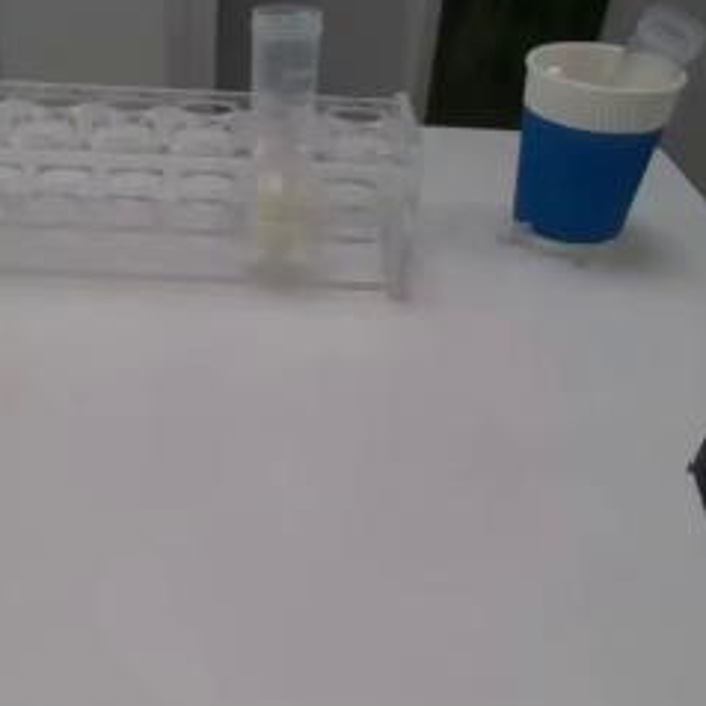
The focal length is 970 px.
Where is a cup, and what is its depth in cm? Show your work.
Location: (597, 105)
Edges: (540, 247), (614, 47)
Apparent size = √((614 − 540)² + (247 − 47)²) = 213 px
True size ≈ 10.8 cm
Distance from the camera = focal length × true size / apparent size = 970 × 10.8 / 213 = 49.2 cm
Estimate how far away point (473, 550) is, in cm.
33.0
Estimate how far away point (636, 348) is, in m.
0.437
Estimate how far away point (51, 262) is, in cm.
47.5
